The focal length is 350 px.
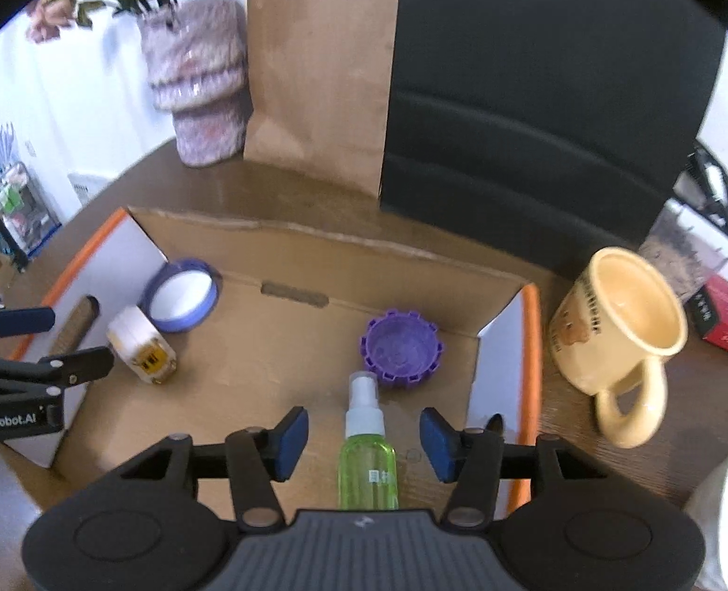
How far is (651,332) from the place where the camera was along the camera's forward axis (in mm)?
204

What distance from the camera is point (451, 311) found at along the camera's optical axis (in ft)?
0.78

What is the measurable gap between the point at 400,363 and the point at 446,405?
0.141 feet

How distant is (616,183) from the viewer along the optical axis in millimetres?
217

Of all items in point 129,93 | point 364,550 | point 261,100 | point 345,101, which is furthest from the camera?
point 129,93

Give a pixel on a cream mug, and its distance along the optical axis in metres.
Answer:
(618,336), 0.177 metres

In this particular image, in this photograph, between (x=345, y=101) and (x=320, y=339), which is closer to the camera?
(x=320, y=339)

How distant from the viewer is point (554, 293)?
11.25 inches

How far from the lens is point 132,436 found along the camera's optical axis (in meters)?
0.19

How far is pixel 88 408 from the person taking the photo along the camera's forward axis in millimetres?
203

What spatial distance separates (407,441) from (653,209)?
0.887 ft

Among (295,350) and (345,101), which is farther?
(345,101)

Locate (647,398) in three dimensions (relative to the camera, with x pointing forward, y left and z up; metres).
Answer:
(0.155, -0.174, -0.057)

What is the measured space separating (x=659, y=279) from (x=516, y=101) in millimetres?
176

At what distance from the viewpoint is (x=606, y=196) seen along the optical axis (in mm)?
229

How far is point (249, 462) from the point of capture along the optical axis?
0.236ft

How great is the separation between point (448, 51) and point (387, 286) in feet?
0.63

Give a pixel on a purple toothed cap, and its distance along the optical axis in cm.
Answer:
(402, 348), 22.1 cm

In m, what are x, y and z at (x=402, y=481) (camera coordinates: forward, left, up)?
(0.186, -0.023, -0.110)

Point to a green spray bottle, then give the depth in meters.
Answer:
(368,467), 0.165 meters
